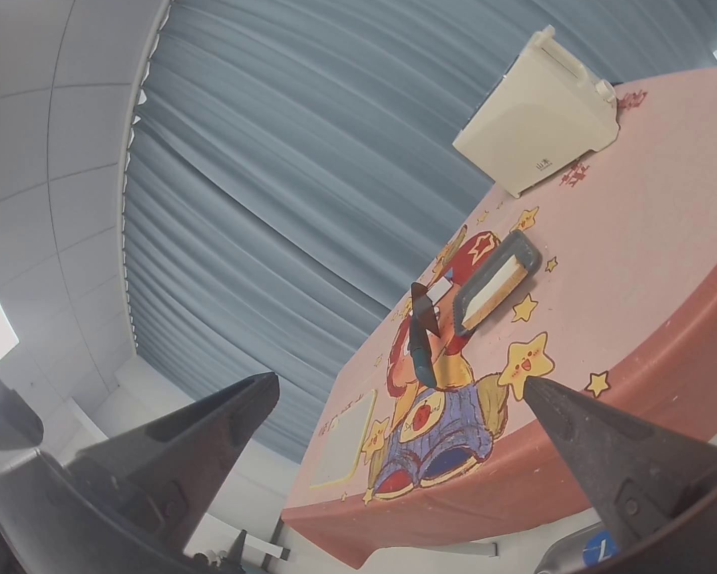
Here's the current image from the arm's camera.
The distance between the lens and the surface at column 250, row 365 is 217 cm.
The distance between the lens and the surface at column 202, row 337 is 219 cm.
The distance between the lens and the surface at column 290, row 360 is 197 cm.
